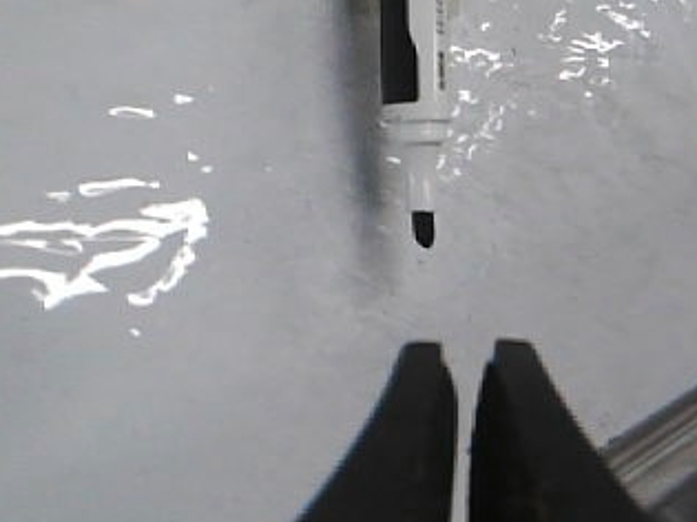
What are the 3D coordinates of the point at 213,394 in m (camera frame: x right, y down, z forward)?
(-0.028, 0.027, 0.239)

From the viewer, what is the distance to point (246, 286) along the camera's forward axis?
241 millimetres

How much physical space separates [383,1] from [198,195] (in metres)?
0.057

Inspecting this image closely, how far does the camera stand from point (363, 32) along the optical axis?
0.825ft

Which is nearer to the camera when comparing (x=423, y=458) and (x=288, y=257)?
(x=423, y=458)

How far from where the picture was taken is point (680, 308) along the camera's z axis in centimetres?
29.9

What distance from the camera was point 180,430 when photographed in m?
0.236

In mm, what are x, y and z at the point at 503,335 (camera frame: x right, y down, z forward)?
(38, 18, 273)

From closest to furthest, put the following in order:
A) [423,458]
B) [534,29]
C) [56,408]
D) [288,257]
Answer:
[423,458] → [56,408] → [288,257] → [534,29]

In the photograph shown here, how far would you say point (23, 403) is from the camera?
221 millimetres

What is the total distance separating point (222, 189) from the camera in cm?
23.8

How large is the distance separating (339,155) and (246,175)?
2.3 centimetres

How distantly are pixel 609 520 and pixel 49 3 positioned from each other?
0.173m

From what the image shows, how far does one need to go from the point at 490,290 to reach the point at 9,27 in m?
0.125

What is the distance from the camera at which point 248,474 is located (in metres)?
0.243

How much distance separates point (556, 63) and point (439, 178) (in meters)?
0.048

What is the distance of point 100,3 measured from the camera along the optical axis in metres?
0.224

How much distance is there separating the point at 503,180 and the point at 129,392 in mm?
102

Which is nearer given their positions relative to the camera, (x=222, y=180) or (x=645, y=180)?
(x=222, y=180)

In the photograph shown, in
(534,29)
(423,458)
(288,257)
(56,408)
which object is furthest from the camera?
(534,29)

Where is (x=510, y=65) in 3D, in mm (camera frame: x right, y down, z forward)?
(41, -49, 271)

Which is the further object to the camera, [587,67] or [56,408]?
[587,67]

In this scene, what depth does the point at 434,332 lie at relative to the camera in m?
0.263
